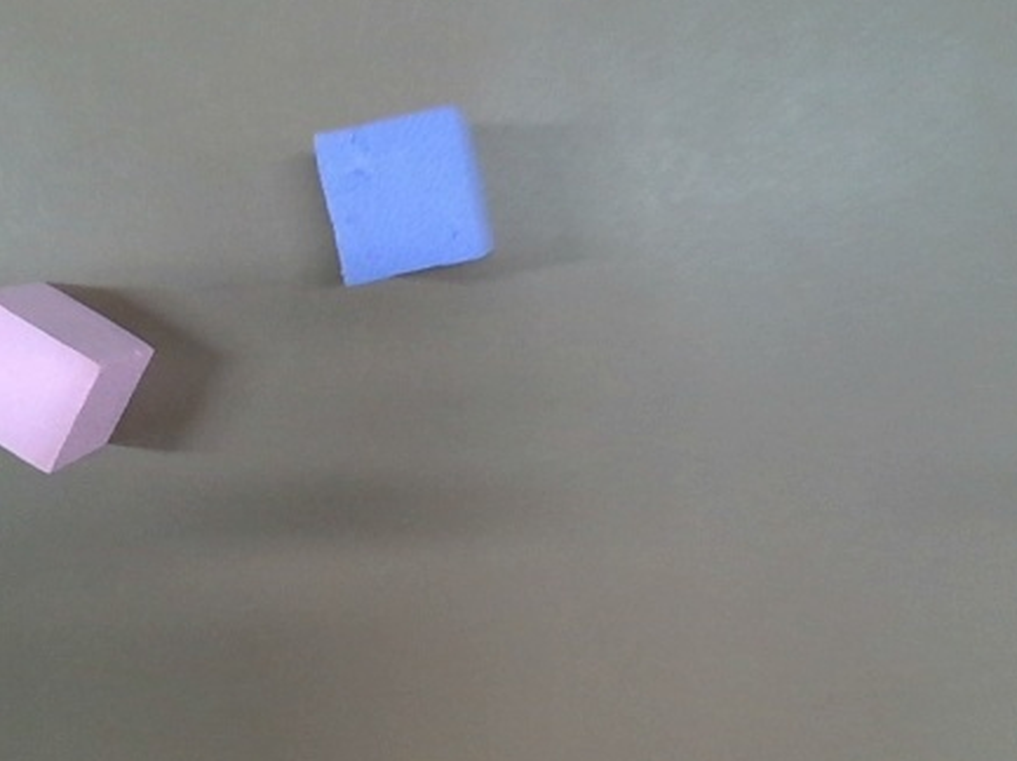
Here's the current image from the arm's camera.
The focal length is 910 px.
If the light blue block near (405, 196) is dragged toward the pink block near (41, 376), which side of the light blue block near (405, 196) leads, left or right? left
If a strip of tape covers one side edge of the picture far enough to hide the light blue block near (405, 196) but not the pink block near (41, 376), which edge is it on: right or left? right
